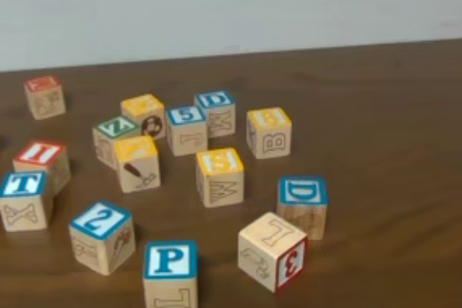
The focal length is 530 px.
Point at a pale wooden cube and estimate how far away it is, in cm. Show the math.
Pixel: (271, 240)
Edge pixels: (242, 231), (300, 270)
Apparent size = √((300 - 242)² + (270 - 231)²) = 70 px
True size ≈ 4.2 cm
Distance from the camera = focal length × true size / apparent size = 530 × 4.2 / 70 = 31.8 cm
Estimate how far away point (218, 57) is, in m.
0.624
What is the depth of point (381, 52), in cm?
62.0
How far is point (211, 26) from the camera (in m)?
0.615
